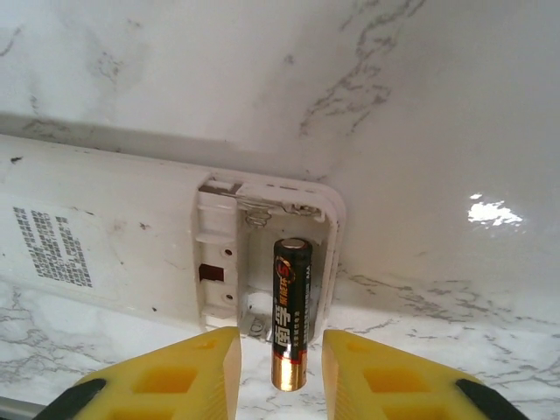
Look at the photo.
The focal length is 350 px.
If pixels are streamed from the bottom row upward, does the battery @ (291, 306) arrive before the remote? -> Yes
If the remote were pushed sideways until it fit snugly against the battery @ (291, 306), which way would it travel in the photo, left or right? -> Right
If the photo were cut vertically halfway between the battery @ (291, 306) and the remote, would the remote be on the right or left piece? -> Left
